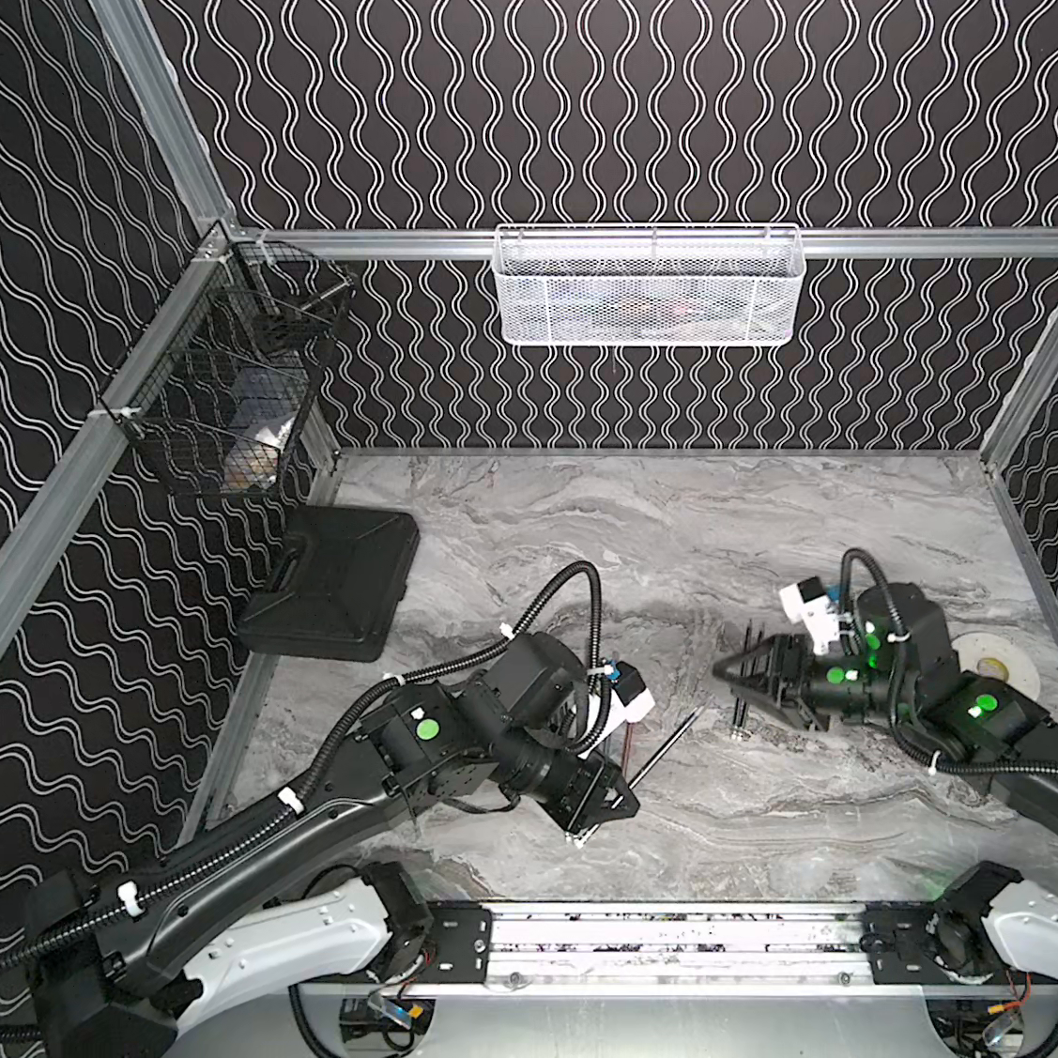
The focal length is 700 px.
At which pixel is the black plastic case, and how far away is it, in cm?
(344, 570), 100.5 cm
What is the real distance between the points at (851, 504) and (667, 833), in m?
0.612
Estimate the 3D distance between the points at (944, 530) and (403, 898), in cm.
94.0
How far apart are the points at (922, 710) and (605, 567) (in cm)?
57.3
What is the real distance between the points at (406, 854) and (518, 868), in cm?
13.5
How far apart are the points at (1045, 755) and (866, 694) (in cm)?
15.1
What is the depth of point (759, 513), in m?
1.153
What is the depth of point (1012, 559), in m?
1.097
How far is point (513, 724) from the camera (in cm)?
54.2
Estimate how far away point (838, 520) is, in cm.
114.2
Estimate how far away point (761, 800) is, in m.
0.861
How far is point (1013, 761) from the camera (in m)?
0.527
